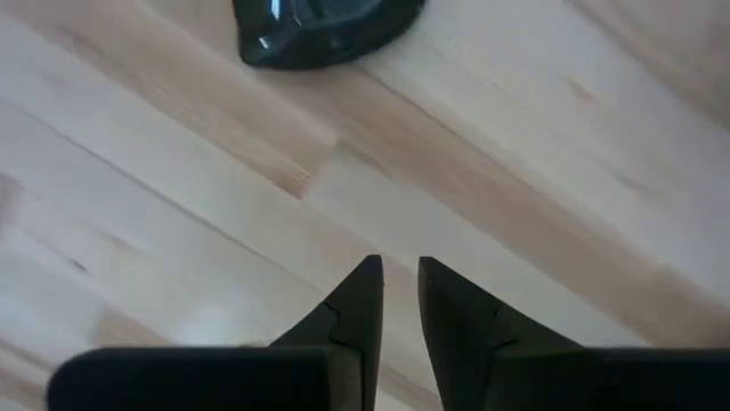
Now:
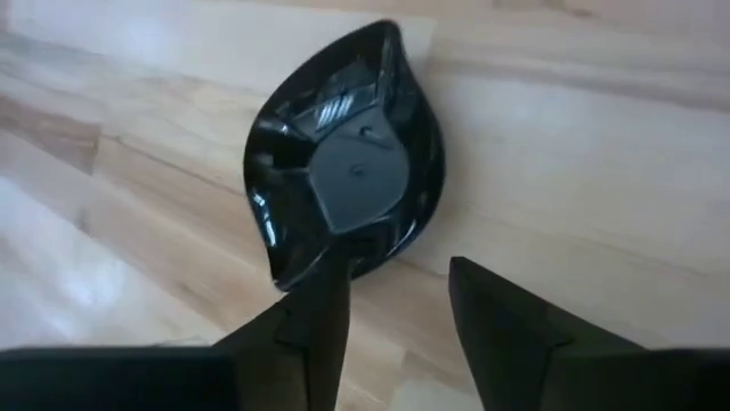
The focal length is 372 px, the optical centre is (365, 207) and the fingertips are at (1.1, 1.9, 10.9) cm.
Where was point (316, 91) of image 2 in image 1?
out of view
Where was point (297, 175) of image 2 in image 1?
out of view
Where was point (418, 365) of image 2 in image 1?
[346, 149]
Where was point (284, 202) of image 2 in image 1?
out of view
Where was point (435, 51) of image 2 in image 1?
out of view
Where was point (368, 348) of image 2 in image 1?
[304, 127]
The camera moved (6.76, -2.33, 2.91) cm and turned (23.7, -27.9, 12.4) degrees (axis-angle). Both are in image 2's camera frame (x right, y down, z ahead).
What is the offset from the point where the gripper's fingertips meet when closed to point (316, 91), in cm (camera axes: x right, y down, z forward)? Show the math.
Match in image 1: out of view, so can't triangulate
Depth by eye ≈ 14.8 cm
Right of the camera = (x - centre x) × depth / focal length = (316 - 365) × 14.8 / 372 = -1.9 cm
Down from the camera = (y - centre y) × depth / focal length = (91 - 207) × 14.8 / 372 = -4.6 cm
From the fingertips = (right, down, depth) - fingertips = (-1.9, -4.6, 14.8) - (1.1, 1.9, 10.9) = (-3.0, -6.5, 3.9) cm
Is that point where the fingertips would close? no
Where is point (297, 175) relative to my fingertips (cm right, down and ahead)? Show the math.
Match in image 1: out of view, so can't triangulate
Depth by eye ≈ 15.7 cm
Right of the camera = (x - centre x) × depth / focal length = (297 - 365) × 15.7 / 372 = -2.9 cm
Down from the camera = (y - centre y) × depth / focal length = (175 - 207) × 15.7 / 372 = -1.4 cm
From the fingertips = (right, down, depth) - fingertips = (-2.9, -1.4, 15.7) - (1.1, 1.9, 10.9) = (-4.0, -3.3, 4.8) cm
Is that point where the fingertips would close? no
